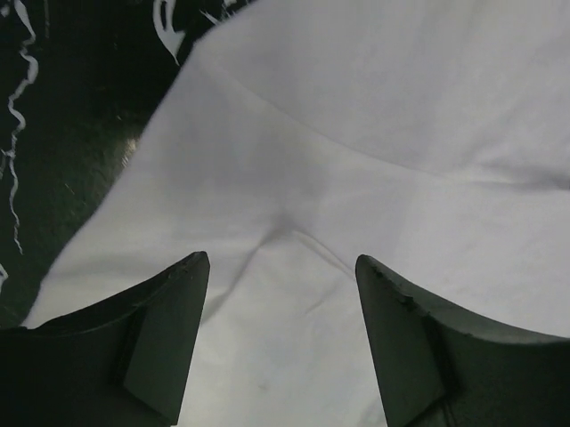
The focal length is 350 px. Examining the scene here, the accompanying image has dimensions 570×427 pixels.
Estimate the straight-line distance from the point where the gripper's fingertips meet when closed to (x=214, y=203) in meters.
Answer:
0.052

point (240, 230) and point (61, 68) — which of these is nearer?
point (61, 68)

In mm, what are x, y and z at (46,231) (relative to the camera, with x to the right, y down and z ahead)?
(-116, 7, 166)

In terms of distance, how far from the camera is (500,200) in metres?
0.214

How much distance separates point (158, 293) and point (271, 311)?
0.120 metres

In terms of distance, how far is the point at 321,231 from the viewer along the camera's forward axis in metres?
0.193

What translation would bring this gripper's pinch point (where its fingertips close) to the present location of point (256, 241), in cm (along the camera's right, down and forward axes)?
(-1.4, -0.6, 3.9)

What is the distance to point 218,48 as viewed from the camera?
154 millimetres

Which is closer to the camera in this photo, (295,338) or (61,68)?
(61,68)

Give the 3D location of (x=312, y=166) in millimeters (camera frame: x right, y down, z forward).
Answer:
(13, -26, 179)

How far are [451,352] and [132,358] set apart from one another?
6.8 cm

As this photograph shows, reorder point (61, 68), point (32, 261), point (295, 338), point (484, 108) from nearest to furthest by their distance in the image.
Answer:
point (61, 68), point (32, 261), point (484, 108), point (295, 338)

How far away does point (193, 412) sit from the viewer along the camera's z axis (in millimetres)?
218

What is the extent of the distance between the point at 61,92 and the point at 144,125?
0.035 metres

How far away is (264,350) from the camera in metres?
0.215

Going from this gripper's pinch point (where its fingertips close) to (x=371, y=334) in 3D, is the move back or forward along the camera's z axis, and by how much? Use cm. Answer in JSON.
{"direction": "back", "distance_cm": 2.2}

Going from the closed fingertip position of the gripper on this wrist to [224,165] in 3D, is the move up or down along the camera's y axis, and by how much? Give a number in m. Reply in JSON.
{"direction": "up", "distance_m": 0.044}

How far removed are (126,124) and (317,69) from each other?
0.304 ft

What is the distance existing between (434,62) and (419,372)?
0.155m

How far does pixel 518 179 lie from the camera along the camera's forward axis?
211 mm

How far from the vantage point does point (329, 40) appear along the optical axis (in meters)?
0.162

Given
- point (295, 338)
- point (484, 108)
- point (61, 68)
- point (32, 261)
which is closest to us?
point (61, 68)

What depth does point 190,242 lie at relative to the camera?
18.1 cm

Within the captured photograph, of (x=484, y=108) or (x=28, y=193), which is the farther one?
(x=484, y=108)

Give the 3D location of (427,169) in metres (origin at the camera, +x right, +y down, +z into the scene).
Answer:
(0.080, -0.027, 0.196)

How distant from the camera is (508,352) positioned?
0.160 feet

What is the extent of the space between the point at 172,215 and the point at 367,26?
0.132 metres
